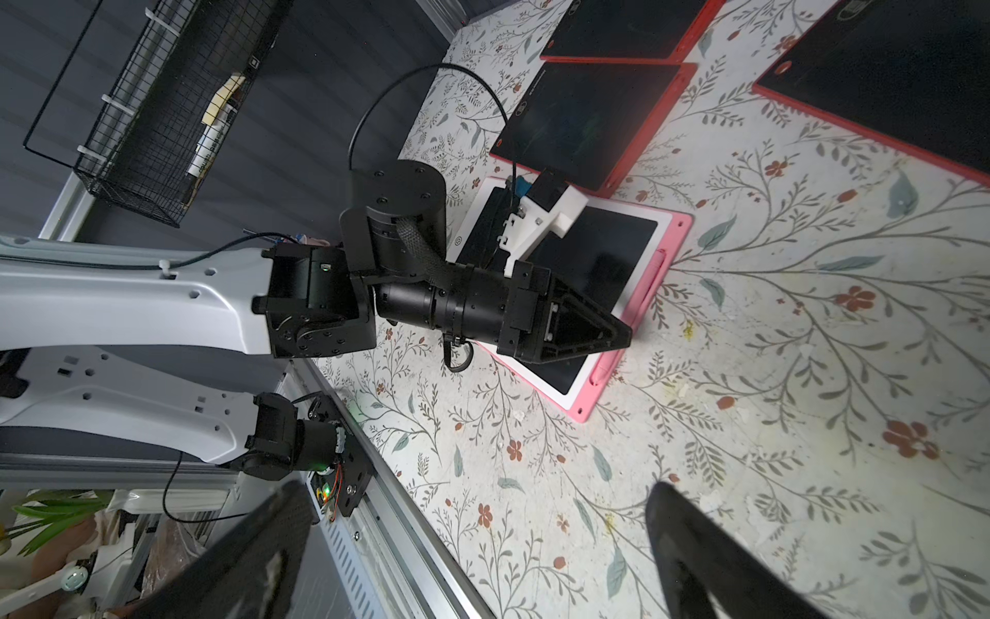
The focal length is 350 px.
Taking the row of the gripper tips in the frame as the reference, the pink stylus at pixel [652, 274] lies above it.
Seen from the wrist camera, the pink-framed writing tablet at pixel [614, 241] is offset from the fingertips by 12.5 centimetres to the right.
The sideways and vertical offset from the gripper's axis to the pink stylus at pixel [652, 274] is 14.5 centimetres to the right and 2.3 centimetres down.
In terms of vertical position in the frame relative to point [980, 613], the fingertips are further up.
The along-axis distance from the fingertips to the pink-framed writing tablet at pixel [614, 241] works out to 25.7 centimetres.
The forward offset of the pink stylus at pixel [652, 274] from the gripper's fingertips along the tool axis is 21.4 centimetres.
